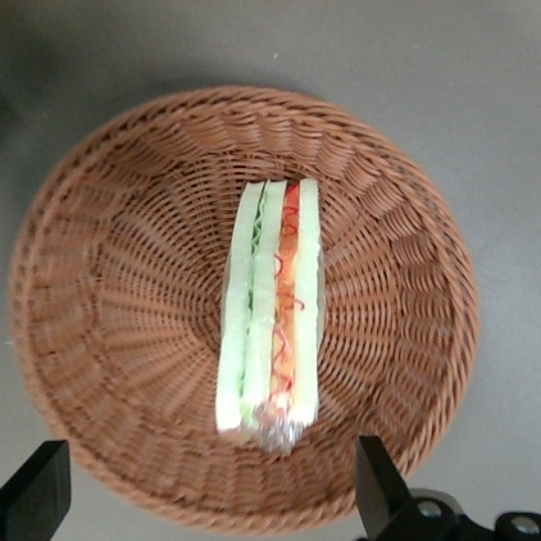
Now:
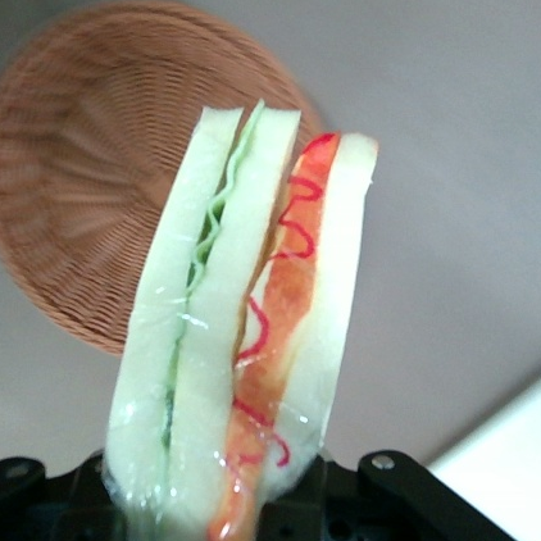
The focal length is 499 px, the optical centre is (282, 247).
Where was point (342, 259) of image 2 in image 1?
moved
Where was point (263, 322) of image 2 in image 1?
moved
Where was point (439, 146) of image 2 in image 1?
out of view
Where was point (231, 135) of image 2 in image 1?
moved
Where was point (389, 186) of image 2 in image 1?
[508, 343]
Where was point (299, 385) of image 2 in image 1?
moved
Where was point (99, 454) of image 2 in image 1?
on the gripper
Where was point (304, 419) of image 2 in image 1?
moved
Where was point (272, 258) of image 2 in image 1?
moved
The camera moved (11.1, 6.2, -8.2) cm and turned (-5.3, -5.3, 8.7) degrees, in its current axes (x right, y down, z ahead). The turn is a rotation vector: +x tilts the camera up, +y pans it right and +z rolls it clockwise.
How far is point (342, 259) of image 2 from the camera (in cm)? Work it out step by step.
Same point in image 1: it moved, so can't triangulate
Depth by eye ~ 11.7 cm
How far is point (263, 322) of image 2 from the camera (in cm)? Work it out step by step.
Same point in image 1: it moved, so can't triangulate
Depth by eye ~ 10.9 cm
